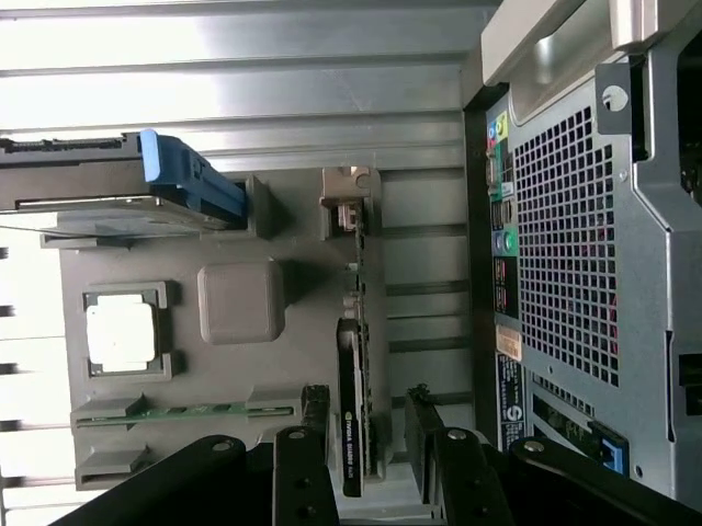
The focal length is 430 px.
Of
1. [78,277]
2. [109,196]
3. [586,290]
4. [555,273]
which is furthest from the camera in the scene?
[78,277]

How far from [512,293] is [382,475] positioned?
0.134 metres

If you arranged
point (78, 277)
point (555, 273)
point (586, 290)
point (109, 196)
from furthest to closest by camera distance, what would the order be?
point (78, 277)
point (555, 273)
point (586, 290)
point (109, 196)

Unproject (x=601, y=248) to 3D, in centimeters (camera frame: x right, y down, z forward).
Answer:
(10.1, -0.8, 17.1)

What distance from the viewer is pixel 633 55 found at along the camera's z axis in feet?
0.486

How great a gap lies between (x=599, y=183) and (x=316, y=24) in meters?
0.221

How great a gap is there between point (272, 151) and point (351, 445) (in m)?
0.195

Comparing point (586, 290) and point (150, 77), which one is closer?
point (586, 290)

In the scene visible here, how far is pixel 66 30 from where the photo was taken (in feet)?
0.964

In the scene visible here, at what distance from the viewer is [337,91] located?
297 mm

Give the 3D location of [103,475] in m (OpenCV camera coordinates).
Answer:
(-0.155, 0.131, 0.269)

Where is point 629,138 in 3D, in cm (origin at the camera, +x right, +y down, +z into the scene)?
(9.7, -4.5, 14.9)

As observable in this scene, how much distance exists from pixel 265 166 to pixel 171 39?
10.8 centimetres

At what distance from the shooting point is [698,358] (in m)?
0.136

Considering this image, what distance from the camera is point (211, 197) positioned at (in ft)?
0.625

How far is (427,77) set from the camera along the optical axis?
0.298 metres

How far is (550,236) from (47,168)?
0.697ft

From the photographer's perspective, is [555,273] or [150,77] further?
[150,77]

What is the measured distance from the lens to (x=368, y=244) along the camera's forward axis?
0.294m

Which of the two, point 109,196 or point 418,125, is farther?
point 418,125

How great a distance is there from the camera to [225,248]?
290mm

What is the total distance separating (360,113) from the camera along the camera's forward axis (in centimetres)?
29.8

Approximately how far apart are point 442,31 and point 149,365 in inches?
11.80
